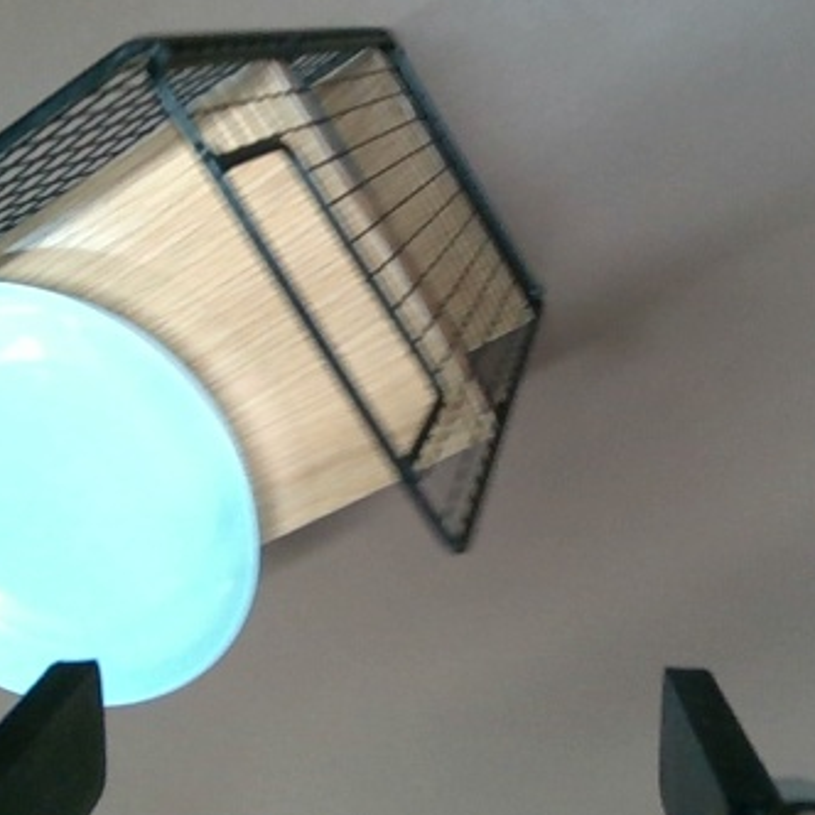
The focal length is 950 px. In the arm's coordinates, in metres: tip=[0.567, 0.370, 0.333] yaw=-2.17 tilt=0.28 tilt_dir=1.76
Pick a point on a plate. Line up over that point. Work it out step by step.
Plate: pixel (42, 494)
Going straight down, the gripper lands at: (559, 258)
Offset right in the picture ≈ -0.191 m
Offset up in the picture ≈ -0.065 m
Picture right, in the arm's axes = (cos(yaw), sin(yaw)) = (cos(-2.17), sin(-2.17)) = (-0.564, -0.826)
Picture up, in the arm's axes = (-sin(yaw), cos(yaw)) = (0.826, -0.564)
Move = offset right × picture right + offset up × picture up = -0.191 × (-0.564, -0.826) + (-0.065) × (0.826, -0.564) = (0.054, 0.194) m
Goal = tip + move = (0.567, 0.370) + (0.054, 0.194) = (0.621, 0.564) m
Length of the move = √(0.054² + 0.194²) = 0.201 m
Lined up before the move (within 0.02 m)? 0.201 ≥ 0.02, so no
